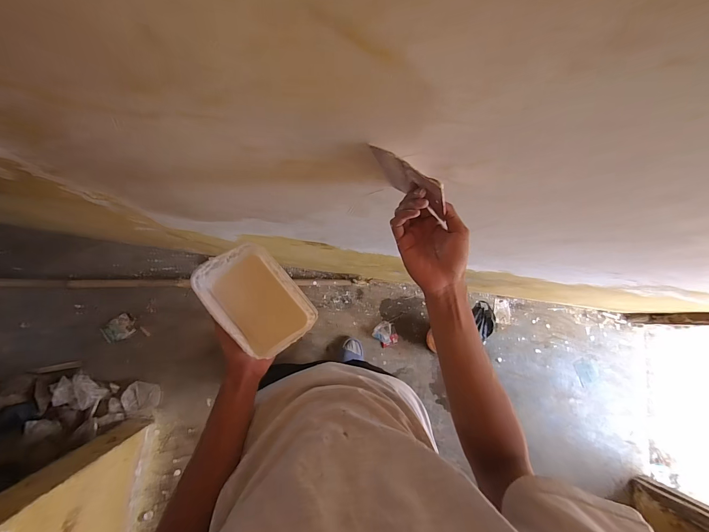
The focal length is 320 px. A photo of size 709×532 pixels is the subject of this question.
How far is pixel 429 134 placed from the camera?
1.138 feet

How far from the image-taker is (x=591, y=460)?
1521mm

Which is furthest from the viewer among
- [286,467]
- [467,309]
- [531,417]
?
[531,417]

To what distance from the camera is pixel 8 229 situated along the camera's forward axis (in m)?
1.271

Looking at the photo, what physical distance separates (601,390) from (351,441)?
1759 mm

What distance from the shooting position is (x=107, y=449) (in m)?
0.981

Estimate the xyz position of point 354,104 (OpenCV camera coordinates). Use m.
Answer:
(0.000, -0.157, 0.306)

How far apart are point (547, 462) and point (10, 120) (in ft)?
6.931

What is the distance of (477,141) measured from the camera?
35.3cm

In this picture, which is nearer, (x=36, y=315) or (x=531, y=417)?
(x=36, y=315)

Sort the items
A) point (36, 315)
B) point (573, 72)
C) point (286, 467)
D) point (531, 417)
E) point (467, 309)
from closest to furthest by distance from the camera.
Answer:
point (573, 72)
point (286, 467)
point (467, 309)
point (36, 315)
point (531, 417)

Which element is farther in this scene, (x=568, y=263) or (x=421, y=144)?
(x=568, y=263)

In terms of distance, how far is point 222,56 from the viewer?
0.263m

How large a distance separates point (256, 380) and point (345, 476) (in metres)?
0.209

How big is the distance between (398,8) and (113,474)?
56.17 inches

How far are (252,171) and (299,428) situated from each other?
0.388m

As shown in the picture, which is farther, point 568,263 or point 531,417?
point 531,417

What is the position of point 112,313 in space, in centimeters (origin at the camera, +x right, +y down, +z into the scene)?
(-99.5, 19.6, 129.7)

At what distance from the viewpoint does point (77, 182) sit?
0.633 meters

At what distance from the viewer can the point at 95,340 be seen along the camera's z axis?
1272mm

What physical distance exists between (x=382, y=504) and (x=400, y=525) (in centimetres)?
3.0

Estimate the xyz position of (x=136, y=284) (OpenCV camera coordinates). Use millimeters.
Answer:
(-911, 77, 1318)

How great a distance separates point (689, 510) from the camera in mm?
1315
